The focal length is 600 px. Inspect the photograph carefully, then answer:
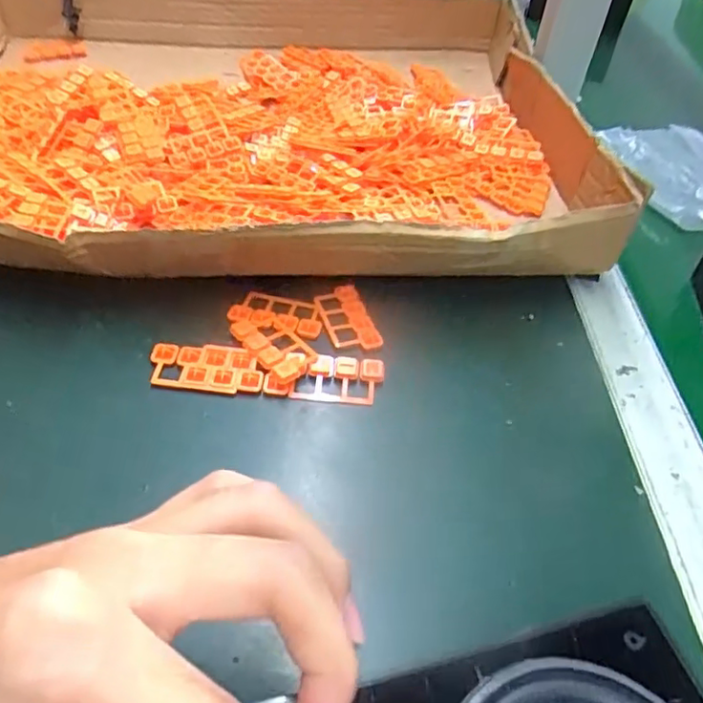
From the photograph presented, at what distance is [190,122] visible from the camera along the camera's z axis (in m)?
0.465

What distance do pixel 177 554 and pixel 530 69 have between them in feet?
1.703

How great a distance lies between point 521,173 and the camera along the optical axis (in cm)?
46.7

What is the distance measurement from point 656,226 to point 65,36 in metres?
0.567

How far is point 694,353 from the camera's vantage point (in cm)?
47.9

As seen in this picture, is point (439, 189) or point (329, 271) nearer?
point (329, 271)

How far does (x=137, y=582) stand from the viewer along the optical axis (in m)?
0.136

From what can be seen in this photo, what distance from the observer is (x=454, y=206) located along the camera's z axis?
0.434m

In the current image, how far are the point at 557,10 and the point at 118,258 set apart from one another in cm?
41.0

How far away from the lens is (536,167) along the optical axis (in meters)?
0.474

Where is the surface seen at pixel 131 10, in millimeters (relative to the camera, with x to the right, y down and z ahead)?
(-223, -345, 603)

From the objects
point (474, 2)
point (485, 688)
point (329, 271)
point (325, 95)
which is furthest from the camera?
point (474, 2)

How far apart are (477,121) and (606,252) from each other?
0.654ft

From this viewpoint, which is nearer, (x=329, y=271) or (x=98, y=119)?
(x=329, y=271)

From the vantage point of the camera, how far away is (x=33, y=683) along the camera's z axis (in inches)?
4.55

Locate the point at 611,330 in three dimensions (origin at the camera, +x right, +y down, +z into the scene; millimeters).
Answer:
(163, -13, 373)

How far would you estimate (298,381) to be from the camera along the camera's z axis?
0.317 m

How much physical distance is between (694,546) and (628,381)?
103 mm

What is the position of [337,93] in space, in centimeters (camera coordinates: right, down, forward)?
(-1.2, -23.3, 53.7)

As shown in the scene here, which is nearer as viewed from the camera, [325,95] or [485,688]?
[485,688]

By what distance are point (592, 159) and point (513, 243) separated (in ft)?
0.368

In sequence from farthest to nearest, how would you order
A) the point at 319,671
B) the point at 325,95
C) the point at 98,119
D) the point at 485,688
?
the point at 325,95, the point at 98,119, the point at 485,688, the point at 319,671

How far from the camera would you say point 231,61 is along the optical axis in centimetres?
58.0
